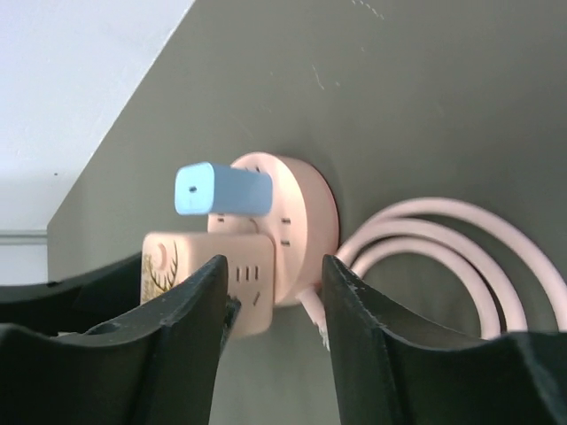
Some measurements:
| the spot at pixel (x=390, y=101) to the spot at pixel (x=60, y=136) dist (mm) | 522 |
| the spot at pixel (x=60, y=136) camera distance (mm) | 524 |
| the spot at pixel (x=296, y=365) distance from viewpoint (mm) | 230 |
